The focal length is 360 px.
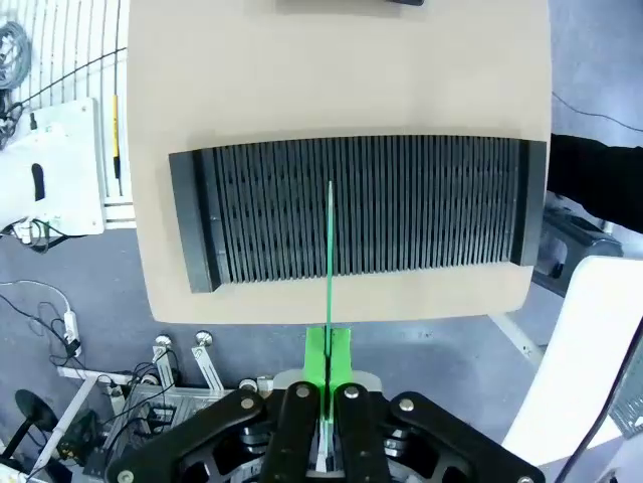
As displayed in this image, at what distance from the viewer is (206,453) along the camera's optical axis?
0.08 metres

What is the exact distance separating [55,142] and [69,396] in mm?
1864

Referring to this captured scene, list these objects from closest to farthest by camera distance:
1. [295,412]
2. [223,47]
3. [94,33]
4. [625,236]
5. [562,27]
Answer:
[295,412] → [223,47] → [94,33] → [562,27] → [625,236]

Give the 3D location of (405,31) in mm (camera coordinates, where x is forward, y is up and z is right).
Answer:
(390, 280, 107)

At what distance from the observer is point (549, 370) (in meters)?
0.60

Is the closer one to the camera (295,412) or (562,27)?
(295,412)

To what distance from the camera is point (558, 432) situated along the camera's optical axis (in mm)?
690

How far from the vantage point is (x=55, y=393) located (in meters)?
1.61

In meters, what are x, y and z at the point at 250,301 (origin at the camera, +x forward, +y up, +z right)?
(0.499, -0.071, -0.101)

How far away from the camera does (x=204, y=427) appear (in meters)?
0.09

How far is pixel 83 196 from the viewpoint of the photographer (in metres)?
0.54

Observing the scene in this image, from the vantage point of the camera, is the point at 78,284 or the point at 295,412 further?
the point at 78,284

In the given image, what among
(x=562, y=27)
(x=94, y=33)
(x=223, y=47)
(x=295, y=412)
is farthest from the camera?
(x=562, y=27)

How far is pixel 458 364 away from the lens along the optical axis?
168.5 cm

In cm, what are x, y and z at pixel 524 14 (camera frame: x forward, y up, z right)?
(37.9, 34.3, 29.5)

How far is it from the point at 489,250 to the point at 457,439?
1.458 ft

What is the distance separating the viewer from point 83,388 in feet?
4.72

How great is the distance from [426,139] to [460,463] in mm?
405

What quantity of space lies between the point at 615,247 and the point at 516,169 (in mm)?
1085

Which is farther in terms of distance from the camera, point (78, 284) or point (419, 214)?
point (78, 284)

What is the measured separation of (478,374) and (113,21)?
2050 millimetres

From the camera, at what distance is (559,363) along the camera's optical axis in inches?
23.62

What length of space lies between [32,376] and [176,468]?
7.835 feet
